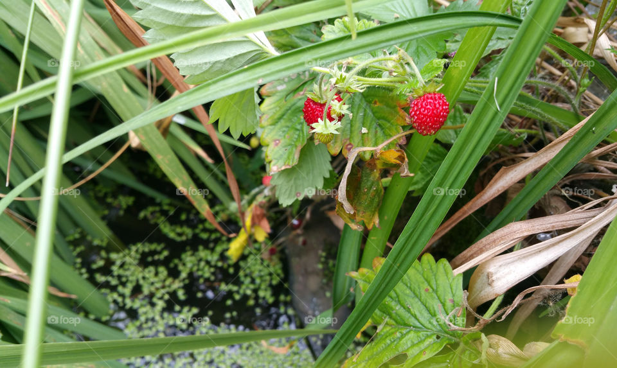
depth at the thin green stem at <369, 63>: 0.15 metres
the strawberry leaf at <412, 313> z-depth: 0.18 metres
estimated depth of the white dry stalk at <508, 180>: 0.20 metres
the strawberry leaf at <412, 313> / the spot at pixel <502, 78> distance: 0.09 metres
